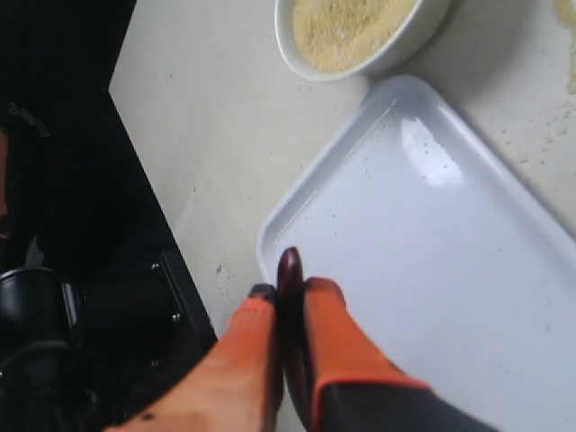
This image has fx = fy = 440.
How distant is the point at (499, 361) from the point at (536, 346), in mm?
20 mm
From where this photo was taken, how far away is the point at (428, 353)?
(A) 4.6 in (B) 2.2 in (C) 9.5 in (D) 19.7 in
(C)
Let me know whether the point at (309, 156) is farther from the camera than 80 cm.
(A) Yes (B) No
(B)
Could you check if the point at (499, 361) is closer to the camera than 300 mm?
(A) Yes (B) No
(A)
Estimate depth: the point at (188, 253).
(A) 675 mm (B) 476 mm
(B)
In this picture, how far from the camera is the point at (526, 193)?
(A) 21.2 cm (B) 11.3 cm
(A)
